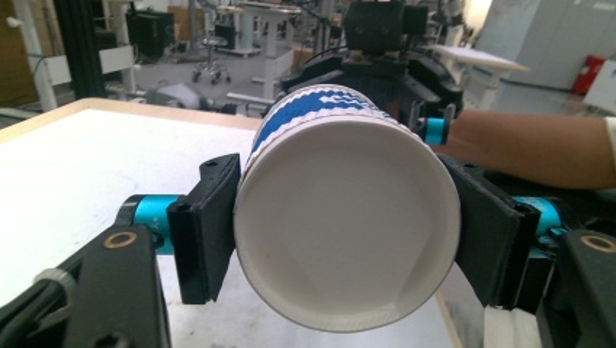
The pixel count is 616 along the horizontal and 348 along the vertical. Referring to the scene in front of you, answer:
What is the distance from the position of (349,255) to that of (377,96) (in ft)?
0.57

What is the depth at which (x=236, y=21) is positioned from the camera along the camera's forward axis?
4.45 metres

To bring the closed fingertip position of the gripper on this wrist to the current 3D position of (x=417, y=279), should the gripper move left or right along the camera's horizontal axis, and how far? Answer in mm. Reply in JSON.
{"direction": "right", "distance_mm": 20}

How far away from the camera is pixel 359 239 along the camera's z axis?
0.08 m

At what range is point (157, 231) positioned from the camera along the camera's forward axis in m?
0.08

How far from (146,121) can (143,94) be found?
2.05 metres

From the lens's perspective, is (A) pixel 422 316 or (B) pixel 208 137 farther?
(B) pixel 208 137

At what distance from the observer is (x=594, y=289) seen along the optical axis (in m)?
0.05

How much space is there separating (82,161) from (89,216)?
12.0 centimetres

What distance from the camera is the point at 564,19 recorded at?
4300mm

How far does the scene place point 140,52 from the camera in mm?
3409

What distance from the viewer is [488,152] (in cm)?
34.4

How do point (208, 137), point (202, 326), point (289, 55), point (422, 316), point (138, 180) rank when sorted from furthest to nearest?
point (289, 55) → point (208, 137) → point (138, 180) → point (422, 316) → point (202, 326)

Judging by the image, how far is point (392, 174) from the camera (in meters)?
0.08

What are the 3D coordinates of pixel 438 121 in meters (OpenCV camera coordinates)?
(0.074, -0.030, 0.181)

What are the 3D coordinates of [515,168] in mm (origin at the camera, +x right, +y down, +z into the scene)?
(228, -5, 346)

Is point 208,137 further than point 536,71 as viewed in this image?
No

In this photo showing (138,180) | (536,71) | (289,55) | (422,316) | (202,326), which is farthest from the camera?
(536,71)

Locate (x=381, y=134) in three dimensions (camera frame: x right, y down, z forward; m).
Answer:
(0.018, -0.010, 0.077)

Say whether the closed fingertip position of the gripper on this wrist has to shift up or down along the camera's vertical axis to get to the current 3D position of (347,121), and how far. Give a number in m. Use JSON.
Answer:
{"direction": "up", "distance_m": 0.020}

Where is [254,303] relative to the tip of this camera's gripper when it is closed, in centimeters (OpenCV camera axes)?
(-4.9, 9.0, 12.0)

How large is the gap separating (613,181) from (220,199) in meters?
0.43

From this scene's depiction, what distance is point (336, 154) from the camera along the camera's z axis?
8.0cm

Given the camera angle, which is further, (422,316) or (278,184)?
(422,316)

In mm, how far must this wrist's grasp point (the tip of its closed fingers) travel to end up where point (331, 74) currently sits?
148

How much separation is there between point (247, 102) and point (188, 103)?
0.91m
